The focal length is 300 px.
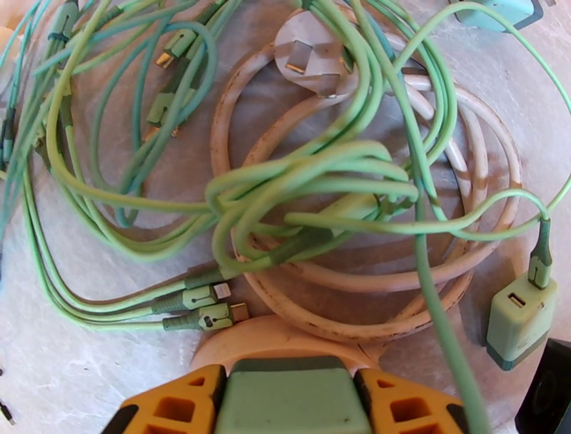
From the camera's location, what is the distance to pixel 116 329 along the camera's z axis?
0.130 metres

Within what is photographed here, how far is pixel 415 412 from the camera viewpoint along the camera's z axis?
0.223 feet

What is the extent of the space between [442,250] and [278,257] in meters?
0.082

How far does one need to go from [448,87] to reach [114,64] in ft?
0.510

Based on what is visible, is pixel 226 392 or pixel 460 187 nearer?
pixel 226 392

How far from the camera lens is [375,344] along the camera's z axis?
0.408 feet

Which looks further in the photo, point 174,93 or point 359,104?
point 174,93

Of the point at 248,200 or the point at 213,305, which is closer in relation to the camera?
the point at 248,200

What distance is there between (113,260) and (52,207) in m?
0.050

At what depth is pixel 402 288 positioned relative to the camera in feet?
0.380

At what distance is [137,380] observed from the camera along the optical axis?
5.46 inches

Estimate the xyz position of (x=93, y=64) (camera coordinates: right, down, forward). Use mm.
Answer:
(-96, -82, 107)

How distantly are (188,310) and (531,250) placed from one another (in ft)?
0.629

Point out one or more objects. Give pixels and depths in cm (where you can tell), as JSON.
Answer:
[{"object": "green plug", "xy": [289, 397], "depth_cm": 6.4}, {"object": "round cream socket", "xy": [268, 337], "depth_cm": 10.4}, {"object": "green USB charger", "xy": [522, 325], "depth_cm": 10.0}, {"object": "white three-pin plug", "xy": [314, 53], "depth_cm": 9.0}, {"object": "coiled white cable", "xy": [470, 185]}]

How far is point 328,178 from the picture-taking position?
3.28 inches

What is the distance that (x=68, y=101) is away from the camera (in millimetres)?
112

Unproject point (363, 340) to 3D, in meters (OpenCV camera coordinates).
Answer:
(0.032, 0.045, 0.114)

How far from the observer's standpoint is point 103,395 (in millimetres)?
141
